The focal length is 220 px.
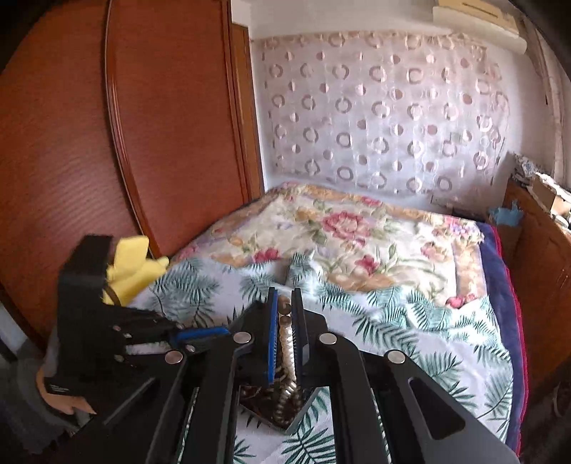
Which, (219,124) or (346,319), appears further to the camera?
(219,124)

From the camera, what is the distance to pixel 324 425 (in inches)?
7.00

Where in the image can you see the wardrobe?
(106, 125)

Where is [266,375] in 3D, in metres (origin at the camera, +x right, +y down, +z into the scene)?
(-0.006, 0.046, 0.065)

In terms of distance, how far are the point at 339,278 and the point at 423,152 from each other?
147.7cm

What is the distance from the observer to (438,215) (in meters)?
1.05

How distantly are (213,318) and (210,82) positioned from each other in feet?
3.66

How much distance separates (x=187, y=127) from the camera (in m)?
0.86

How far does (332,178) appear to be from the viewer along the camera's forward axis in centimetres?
201.6

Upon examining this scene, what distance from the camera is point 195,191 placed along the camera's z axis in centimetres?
102.4

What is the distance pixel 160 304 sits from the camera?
0.35 metres

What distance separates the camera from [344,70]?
1.38 meters

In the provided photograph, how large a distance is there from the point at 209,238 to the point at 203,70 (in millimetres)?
858

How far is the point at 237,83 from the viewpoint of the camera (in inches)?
39.87

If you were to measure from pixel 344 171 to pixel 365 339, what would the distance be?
6.164 feet

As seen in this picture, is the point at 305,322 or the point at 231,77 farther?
the point at 231,77

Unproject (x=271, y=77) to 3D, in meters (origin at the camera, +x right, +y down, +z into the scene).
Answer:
(-0.124, -1.575, 1.698)

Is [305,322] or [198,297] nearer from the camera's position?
[305,322]
